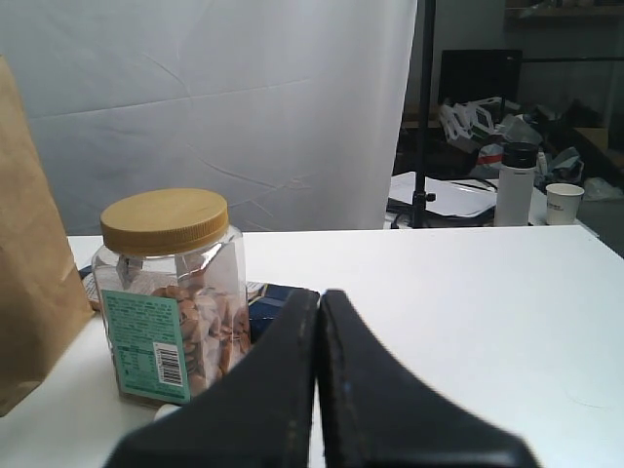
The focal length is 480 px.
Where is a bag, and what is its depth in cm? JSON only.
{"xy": [44, 306], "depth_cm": 40.1}
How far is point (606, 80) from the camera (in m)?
3.269
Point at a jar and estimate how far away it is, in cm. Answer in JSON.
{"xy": [168, 265], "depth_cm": 35.1}
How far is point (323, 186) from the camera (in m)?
1.034
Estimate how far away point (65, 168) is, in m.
1.002
